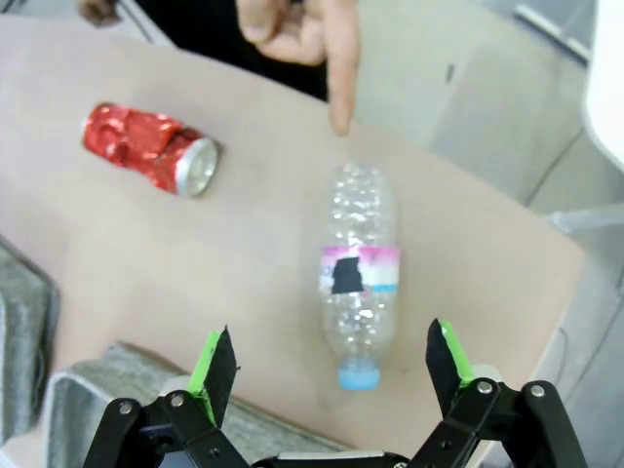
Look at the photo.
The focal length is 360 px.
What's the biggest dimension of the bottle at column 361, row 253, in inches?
About 7.1 in.
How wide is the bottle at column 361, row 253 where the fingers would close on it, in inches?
About 2.2 in.
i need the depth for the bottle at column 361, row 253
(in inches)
About 9.8 in.
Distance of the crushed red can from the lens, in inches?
About 10.3 in.
